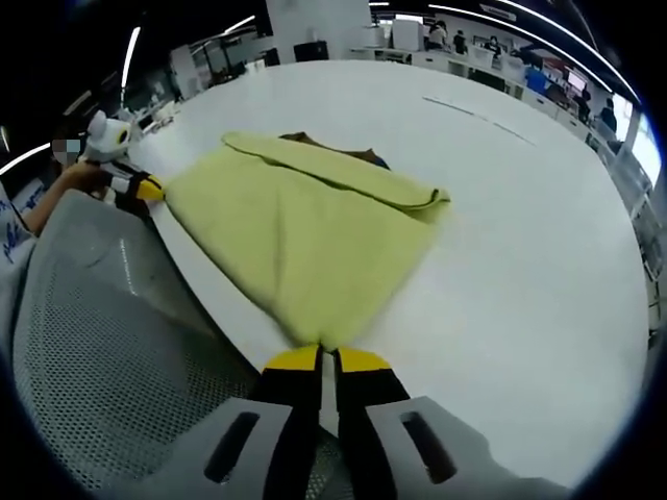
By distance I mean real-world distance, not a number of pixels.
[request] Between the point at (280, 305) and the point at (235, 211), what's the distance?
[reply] 12.2 centimetres.
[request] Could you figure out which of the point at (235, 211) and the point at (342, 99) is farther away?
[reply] The point at (342, 99).
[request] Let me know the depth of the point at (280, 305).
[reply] 14.7 centimetres.
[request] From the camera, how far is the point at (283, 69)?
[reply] 91.1 centimetres.
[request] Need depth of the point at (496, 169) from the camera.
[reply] 22.5 centimetres.
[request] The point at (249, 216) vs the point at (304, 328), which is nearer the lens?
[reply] The point at (304, 328).
